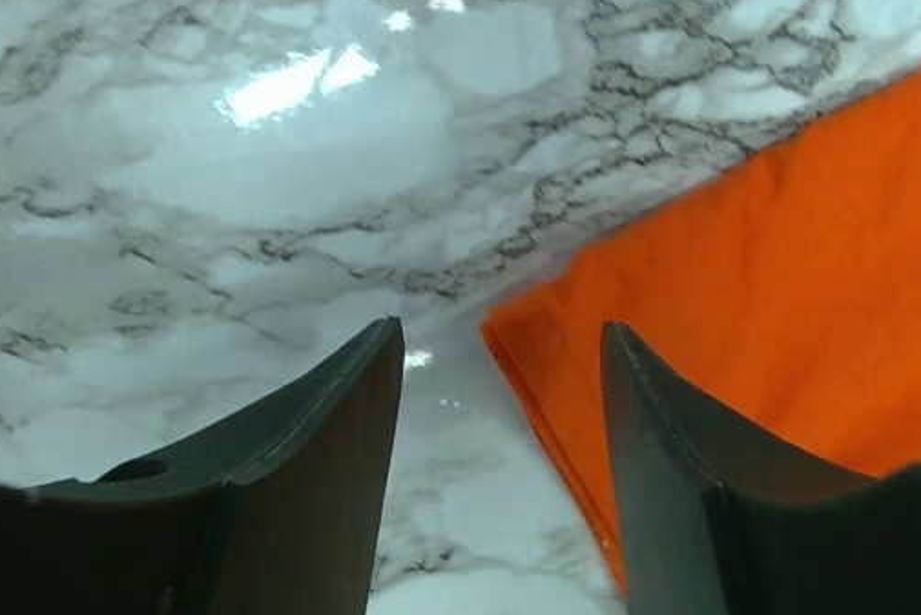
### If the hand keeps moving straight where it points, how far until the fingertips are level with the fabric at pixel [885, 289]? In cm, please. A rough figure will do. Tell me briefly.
Looking down the gripper's axis, the fingertips are behind the fabric at pixel [885, 289] by 4cm.

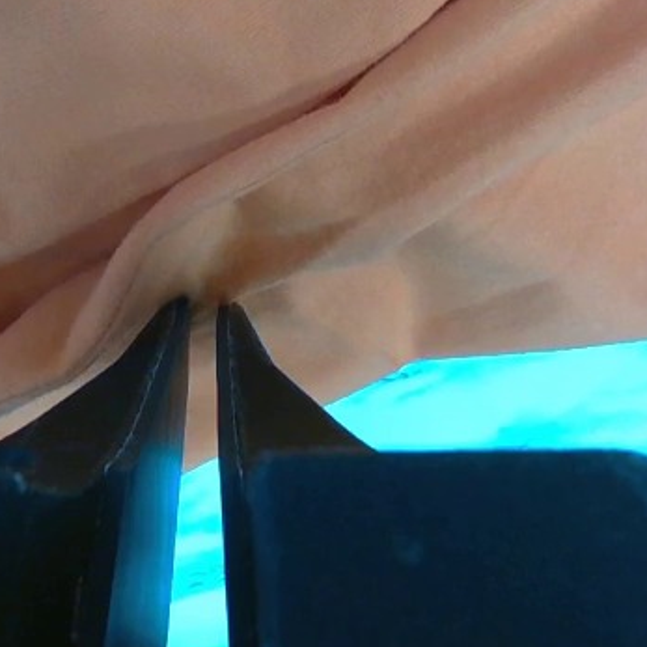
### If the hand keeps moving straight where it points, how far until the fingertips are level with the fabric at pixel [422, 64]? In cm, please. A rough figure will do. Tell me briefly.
Looking down the gripper's axis, the fingertips are behind the fabric at pixel [422, 64] by 1cm.

